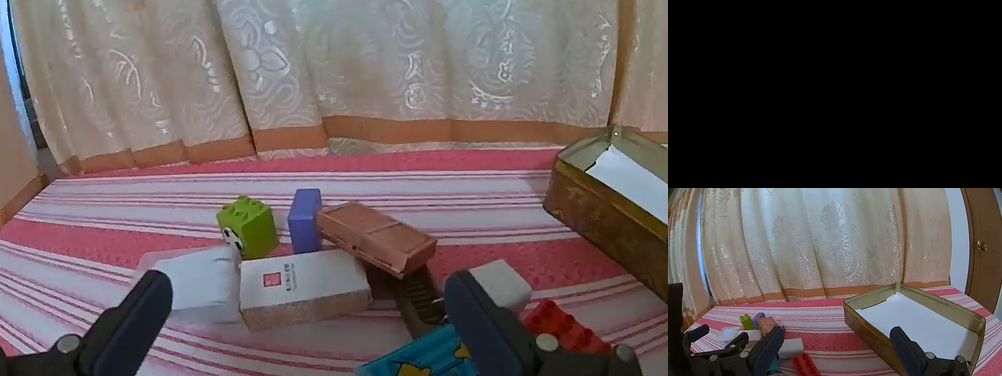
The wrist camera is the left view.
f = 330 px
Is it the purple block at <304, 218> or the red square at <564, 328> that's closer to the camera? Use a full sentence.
Of the purple block at <304, 218> and the red square at <564, 328>, nearest the camera position is the red square.
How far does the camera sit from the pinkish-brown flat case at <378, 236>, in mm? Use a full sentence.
The camera sees the pinkish-brown flat case at <378, 236> at a depth of 194 mm.
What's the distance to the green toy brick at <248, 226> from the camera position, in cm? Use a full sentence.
From where the picture was taken, the green toy brick at <248, 226> is about 23.2 cm away.
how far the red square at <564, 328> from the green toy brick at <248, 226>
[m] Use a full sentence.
The 3D distance between the red square at <564, 328> and the green toy brick at <248, 226> comes to 0.219 m.
